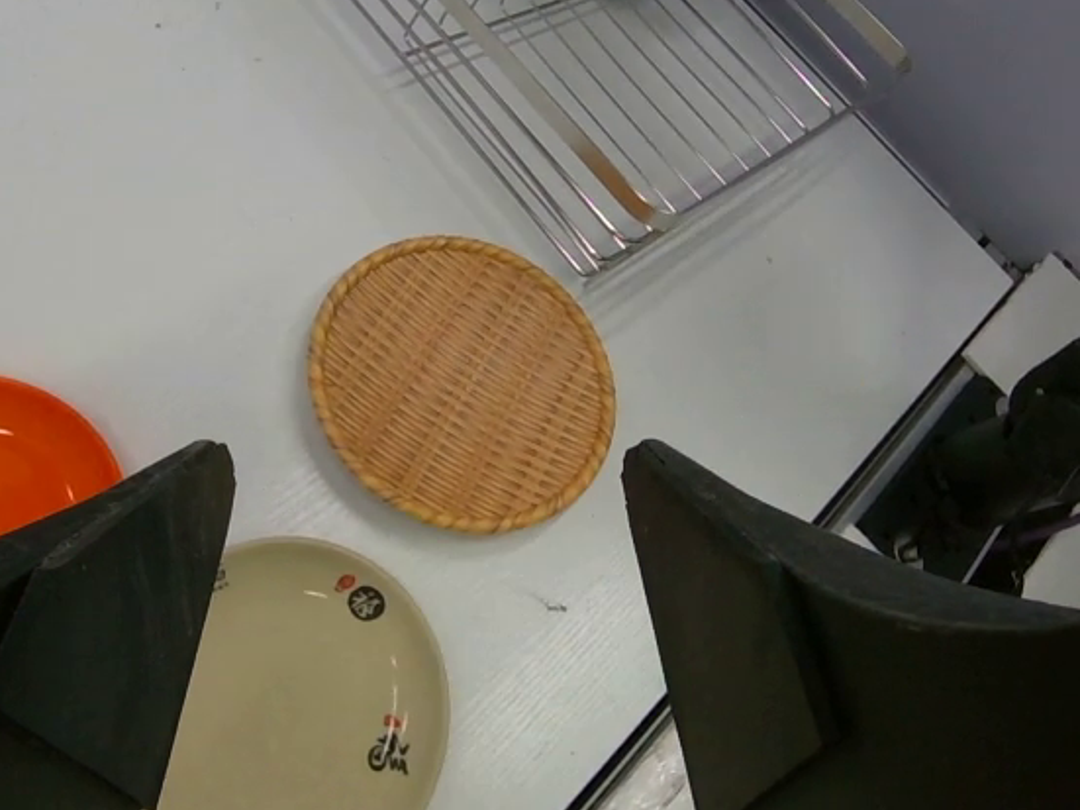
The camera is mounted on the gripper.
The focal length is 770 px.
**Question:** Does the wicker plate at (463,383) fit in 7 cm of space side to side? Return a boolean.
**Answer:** false

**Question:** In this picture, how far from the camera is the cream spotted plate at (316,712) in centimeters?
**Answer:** 34.7 cm

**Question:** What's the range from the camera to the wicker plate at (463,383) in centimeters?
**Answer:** 43.4 cm

